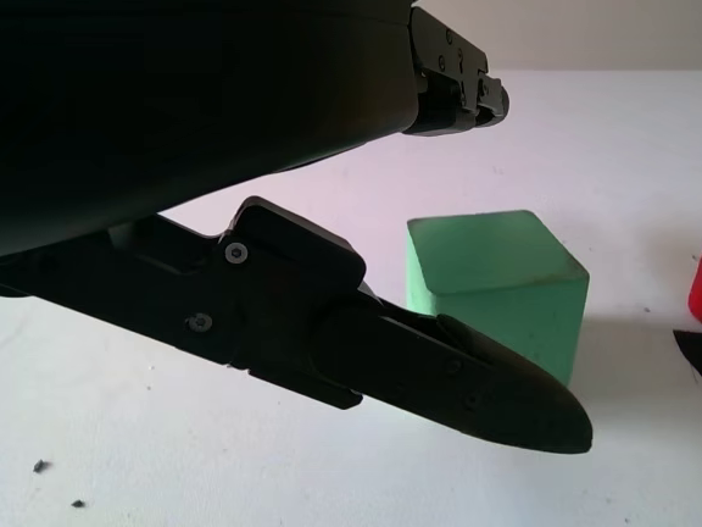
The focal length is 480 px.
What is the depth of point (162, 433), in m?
0.156
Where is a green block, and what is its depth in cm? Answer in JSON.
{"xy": [500, 284], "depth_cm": 13.5}
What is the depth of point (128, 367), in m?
0.181
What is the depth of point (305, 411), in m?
0.160
